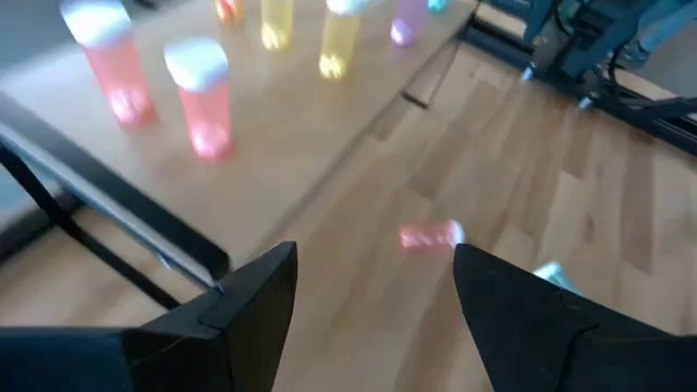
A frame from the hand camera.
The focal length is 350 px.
Question: With the camera turned upside down around its lens axis, which side of the yellow bottle at (272, 17) would the pink bottle at (98, 21) be on, right or left?
Answer: right

Question: Always grabbing the rightmost remaining item in view, which of the yellow bottle at (272, 17) or the pink bottle at (98, 21) gets picked second?
Answer: the pink bottle

Question: Would the white cap at (194, 56) need a longer hook than the yellow bottle at (272, 17) to pull it in to the camera?
Answer: no

Question: Would cropping away the left half of the photo leave the white cap at (194, 56) in it?
Answer: no

